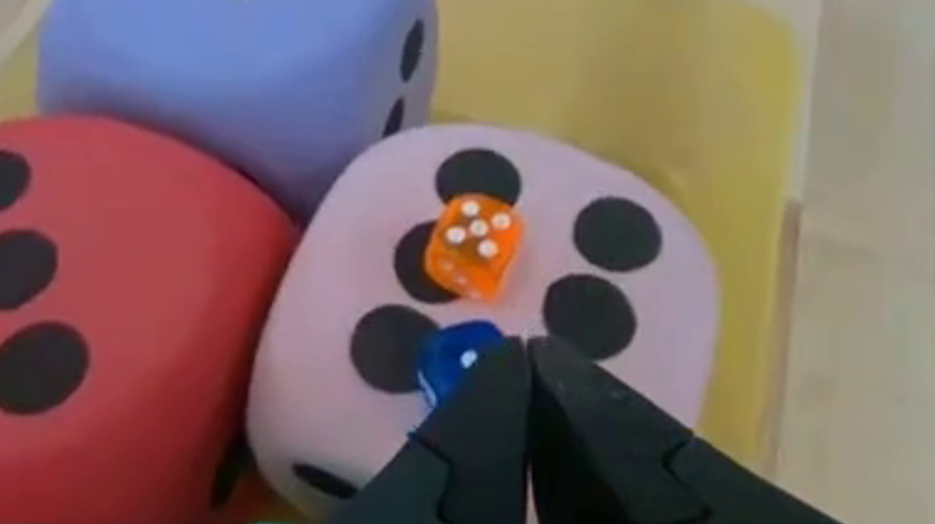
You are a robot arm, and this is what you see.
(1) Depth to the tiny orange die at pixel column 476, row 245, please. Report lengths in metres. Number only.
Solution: 0.137
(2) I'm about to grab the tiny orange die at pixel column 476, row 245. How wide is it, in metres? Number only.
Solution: 0.015
